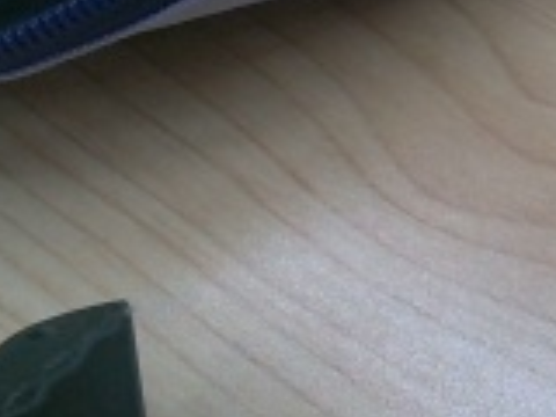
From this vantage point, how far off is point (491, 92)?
~12.1 centimetres
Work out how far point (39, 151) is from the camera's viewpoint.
~13.1 centimetres
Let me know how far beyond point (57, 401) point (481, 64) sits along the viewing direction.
~5.3 centimetres
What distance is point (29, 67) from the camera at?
~11.0 centimetres
